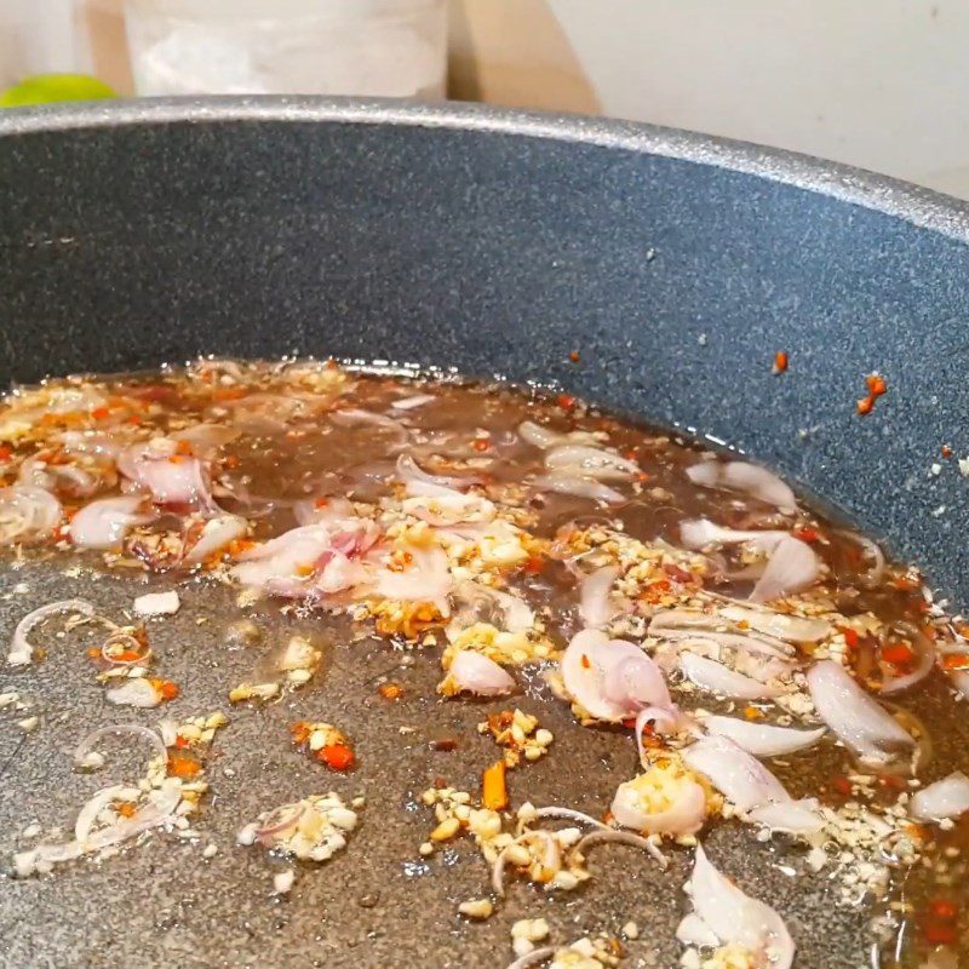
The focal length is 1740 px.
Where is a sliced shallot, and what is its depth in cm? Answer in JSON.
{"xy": [751, 786], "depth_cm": 29.2}
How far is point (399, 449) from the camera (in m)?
0.372
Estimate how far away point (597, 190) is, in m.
0.372
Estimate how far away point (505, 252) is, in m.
0.387
